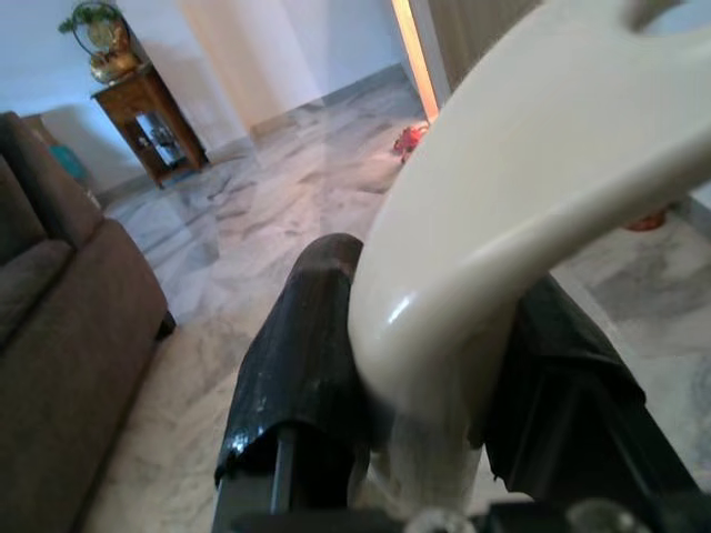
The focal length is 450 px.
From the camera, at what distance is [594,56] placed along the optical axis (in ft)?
0.212

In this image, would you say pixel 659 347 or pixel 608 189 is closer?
pixel 608 189

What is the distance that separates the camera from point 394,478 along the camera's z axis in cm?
7.6

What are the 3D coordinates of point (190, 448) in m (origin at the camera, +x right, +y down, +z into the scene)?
(-0.427, 0.483, 1.162)

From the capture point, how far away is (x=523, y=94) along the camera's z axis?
72 mm

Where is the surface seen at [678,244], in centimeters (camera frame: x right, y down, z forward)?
(75.7, -3.8, 105.7)

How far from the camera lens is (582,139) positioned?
0.062 meters

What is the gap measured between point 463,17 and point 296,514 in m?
1.138

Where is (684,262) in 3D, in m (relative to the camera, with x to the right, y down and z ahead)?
(0.741, 0.003, 1.014)

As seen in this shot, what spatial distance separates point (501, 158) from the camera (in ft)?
0.234

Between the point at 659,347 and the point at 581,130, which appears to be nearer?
the point at 581,130

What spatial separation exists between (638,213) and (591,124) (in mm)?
14

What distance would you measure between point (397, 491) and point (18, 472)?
3.639 ft

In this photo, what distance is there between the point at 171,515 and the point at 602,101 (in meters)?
1.214

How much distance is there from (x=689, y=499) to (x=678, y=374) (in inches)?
38.98

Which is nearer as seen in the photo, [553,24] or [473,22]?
[553,24]

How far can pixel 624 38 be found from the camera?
62mm

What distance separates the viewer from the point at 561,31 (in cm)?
7.0

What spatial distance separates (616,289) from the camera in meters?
1.029

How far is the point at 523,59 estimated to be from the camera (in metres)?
0.074

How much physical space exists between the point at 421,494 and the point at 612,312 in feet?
3.499
